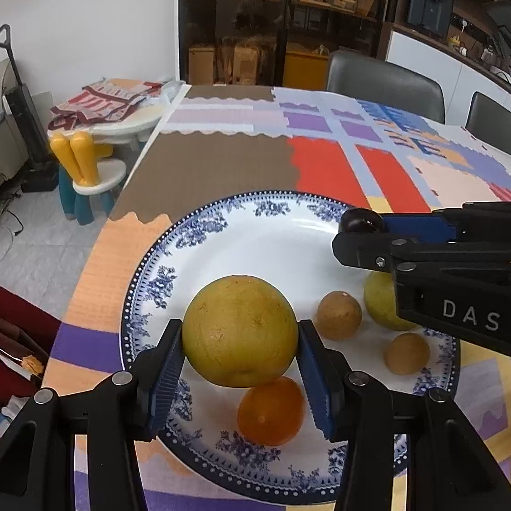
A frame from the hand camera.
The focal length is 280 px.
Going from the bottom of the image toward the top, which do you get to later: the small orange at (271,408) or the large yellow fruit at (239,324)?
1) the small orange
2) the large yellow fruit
2
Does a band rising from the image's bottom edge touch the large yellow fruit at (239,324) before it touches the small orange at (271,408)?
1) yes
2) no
2
